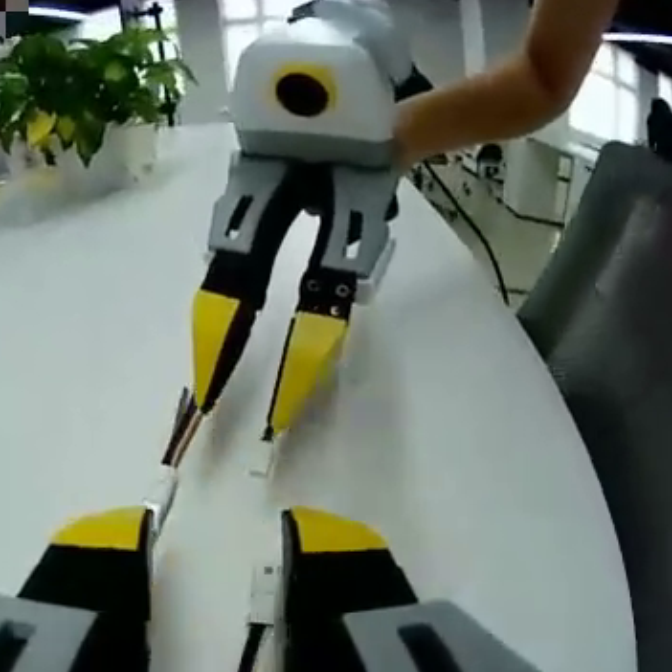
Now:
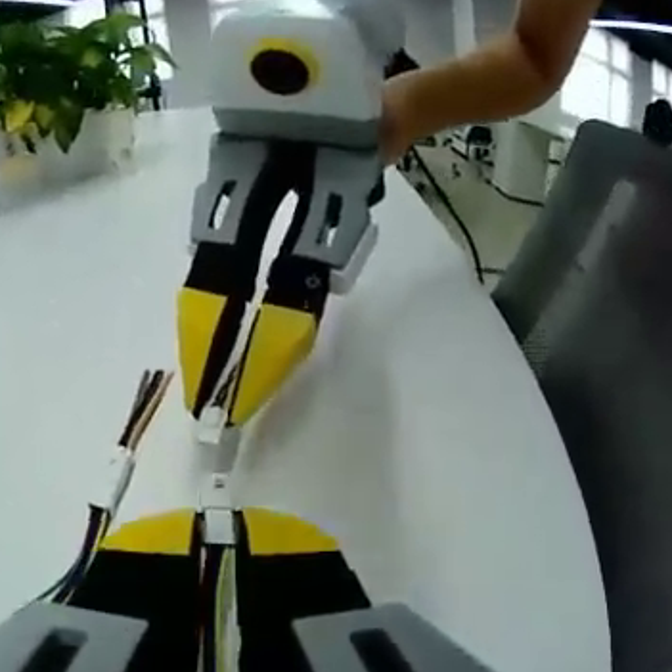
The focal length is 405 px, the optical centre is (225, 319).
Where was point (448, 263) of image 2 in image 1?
[469, 278]
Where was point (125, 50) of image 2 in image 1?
[147, 65]
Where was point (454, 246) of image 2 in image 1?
[476, 263]
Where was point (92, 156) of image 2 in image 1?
[113, 170]
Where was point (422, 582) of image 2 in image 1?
[454, 584]
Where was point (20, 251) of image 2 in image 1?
[42, 262]
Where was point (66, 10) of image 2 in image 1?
[80, 23]
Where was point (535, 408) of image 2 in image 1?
[555, 417]
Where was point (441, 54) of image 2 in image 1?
[451, 71]
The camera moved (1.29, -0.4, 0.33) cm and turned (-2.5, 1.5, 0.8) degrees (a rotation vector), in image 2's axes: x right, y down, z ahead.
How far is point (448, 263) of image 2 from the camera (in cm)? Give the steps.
Match in image 1: (469, 278)
Lens distortion: too large to triangulate
Depth ≈ 32.3 cm
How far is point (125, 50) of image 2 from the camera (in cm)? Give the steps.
Match in image 1: (147, 65)
Lens distortion: too large to triangulate
Depth ≈ 55.2 cm
